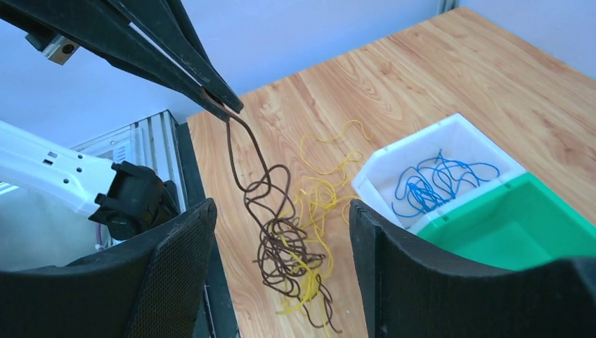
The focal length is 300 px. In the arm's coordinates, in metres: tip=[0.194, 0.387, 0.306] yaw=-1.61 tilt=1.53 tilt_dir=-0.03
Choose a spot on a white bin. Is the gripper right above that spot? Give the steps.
White bin: at (393, 159)
Going straight down, the gripper lands at: (326, 324)
Offset right in the picture ≈ 0.112 m
Offset up in the picture ≈ 0.202 m
Picture right, in the arm's axes = (cos(yaw), sin(yaw)) = (cos(-1.61), sin(-1.61)) = (-0.039, -0.999)
Picture up, in the arm's axes = (-sin(yaw), cos(yaw)) = (0.999, -0.039)
Move = offset right × picture right + offset up × picture up = 0.112 × (-0.039, -0.999) + 0.202 × (0.999, -0.039) = (0.197, -0.120) m
Goal = tip + move = (0.194, 0.387) + (0.197, -0.120) = (0.391, 0.267) m
Distance to move = √(0.197² + (-0.120)²) = 0.231 m
Lined up (within 0.02 m)? 0.231 ≥ 0.02, so no
